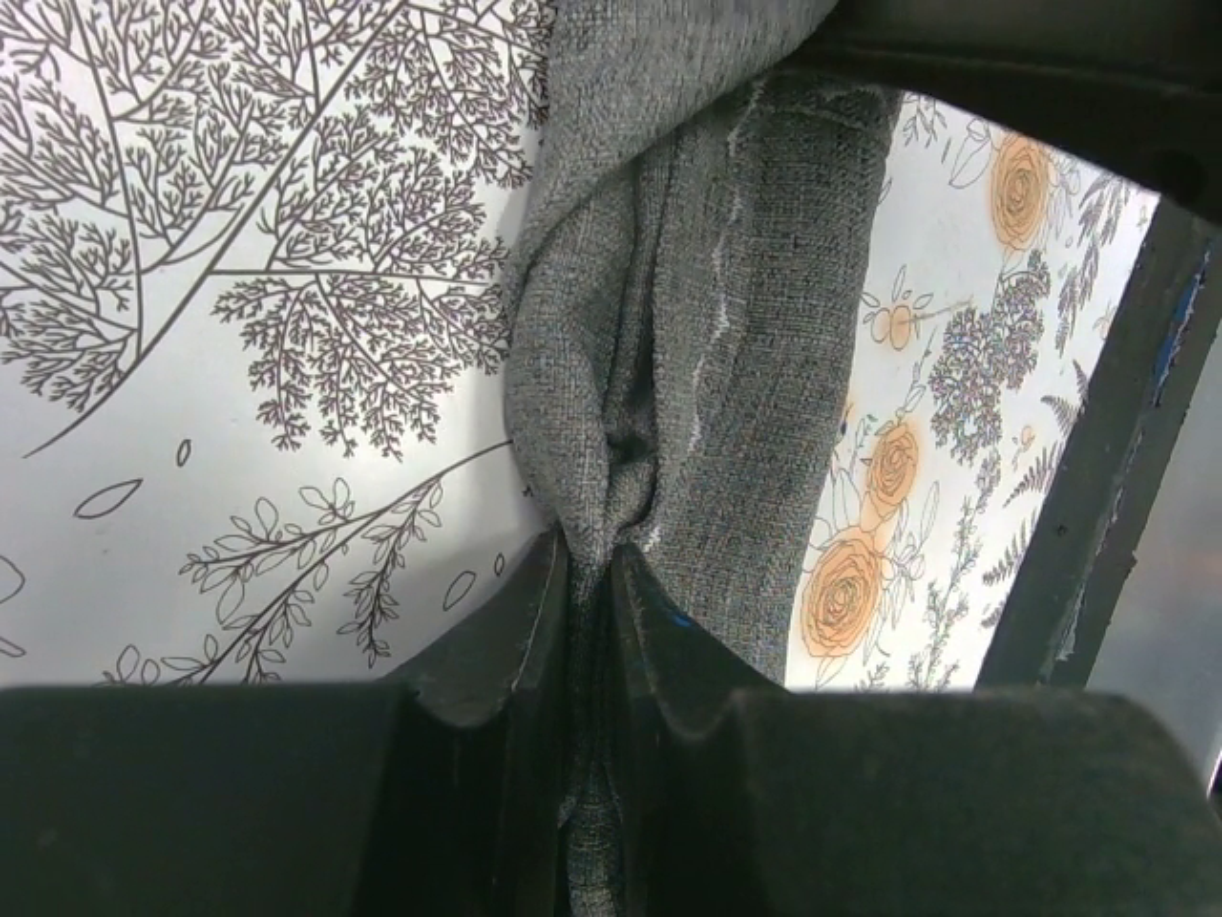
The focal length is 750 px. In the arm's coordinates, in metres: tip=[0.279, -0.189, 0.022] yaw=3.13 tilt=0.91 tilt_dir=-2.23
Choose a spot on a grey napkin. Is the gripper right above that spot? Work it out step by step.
Grey napkin: at (684, 276)
Spot straight below the gripper: (568, 547)
Offset right in the image ≈ 0.011 m
Offset up in the image ≈ 0.054 m
Image right, in the arm's axes = (cos(yaw), sin(yaw)) = (cos(3.13), sin(3.13)) = (-1.000, 0.012)
Image up, in the arm's axes = (-sin(yaw), cos(yaw)) = (-0.012, -1.000)
Move = offset right × image right + offset up × image up = 0.011 × (-1.000, 0.012) + 0.054 × (-0.012, -1.000) = (-0.012, -0.054) m
Target = tip + move = (0.279, -0.189) + (-0.012, -0.054) = (0.267, -0.243) m
Length of the move = √((-0.012)² + (-0.054)²) = 0.055 m
Lined up (within 0.02 m)? 0.055 ≥ 0.02, so no
